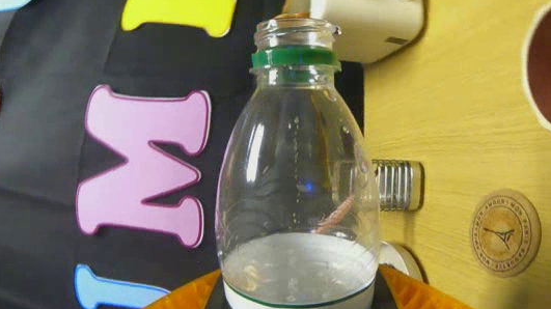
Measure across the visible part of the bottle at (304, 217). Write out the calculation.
Physical size ≈ 5.6 cm
Opposite edges: (215, 221), (377, 215)
Apparent size = √((377 - 215)² + (221 - 215)²) = 162 px
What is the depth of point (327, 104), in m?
0.114
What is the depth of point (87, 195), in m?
0.589
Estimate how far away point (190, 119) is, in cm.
66.4
